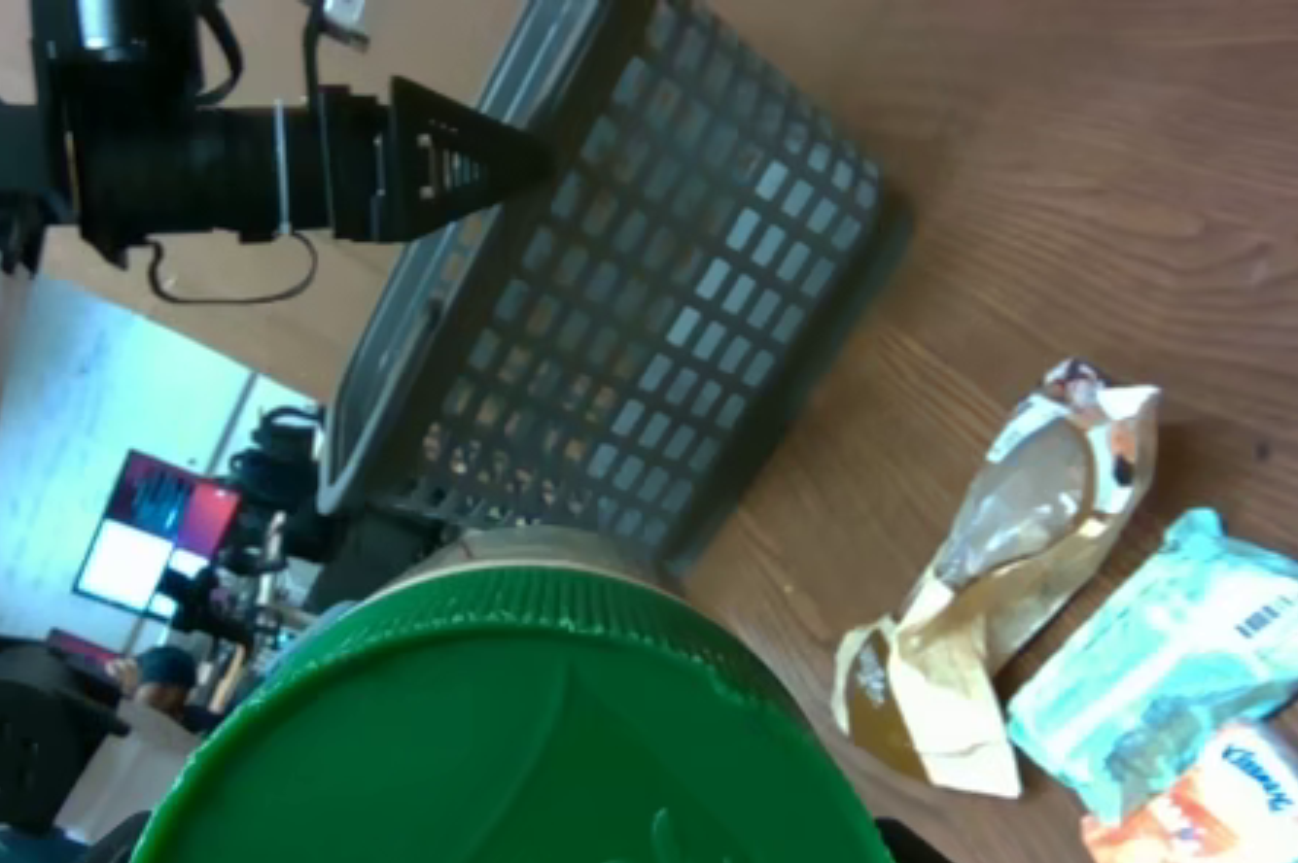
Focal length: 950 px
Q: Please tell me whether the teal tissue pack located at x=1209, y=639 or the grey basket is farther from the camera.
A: the grey basket
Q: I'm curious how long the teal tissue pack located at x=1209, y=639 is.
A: 11 cm
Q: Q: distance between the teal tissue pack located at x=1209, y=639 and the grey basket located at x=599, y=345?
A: 38 cm
